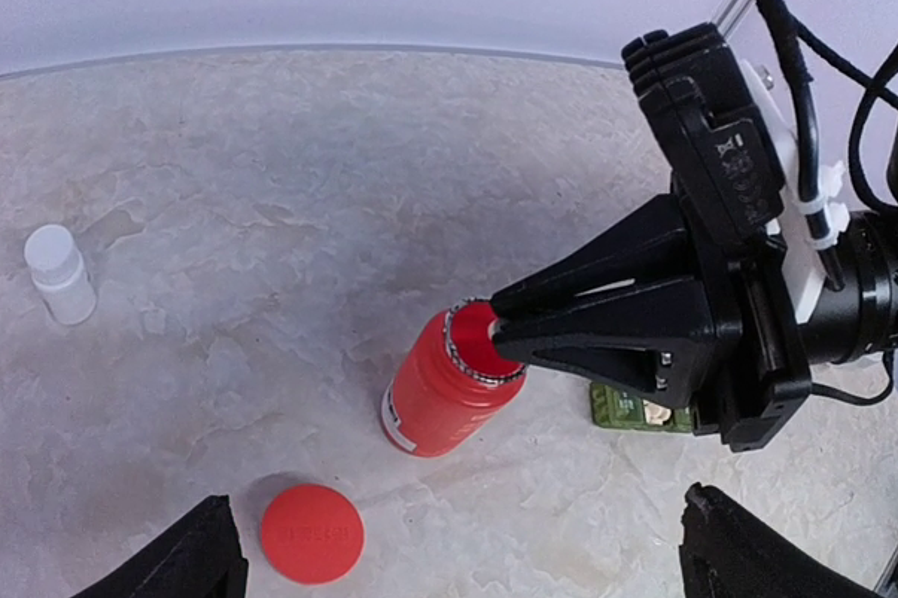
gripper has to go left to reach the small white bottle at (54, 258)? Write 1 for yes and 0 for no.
1

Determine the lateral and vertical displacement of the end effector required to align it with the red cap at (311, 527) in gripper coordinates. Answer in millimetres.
The sideways and vertical offset from the gripper's axis to the red cap at (311, 527) is 70 millimetres left and 127 millimetres down.

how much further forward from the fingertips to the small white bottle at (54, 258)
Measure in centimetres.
Along the gripper's pointing direction, the small white bottle at (54, 258) lies ahead of the fingertips by 13.4 centimetres.

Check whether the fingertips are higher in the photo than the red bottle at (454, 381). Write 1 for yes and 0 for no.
0.

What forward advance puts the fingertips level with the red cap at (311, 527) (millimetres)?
Along the tool axis, the red cap at (311, 527) sits beyond the tool tip by 87 millimetres.

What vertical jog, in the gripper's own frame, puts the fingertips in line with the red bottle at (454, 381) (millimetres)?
The gripper's vertical error to the red bottle at (454, 381), expressed in its own frame, is 51 millimetres down.

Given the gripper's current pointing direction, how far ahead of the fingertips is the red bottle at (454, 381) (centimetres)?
Projected onto the approach axis, the distance from the fingertips to the red bottle at (454, 381) comes to 11.1 centimetres.

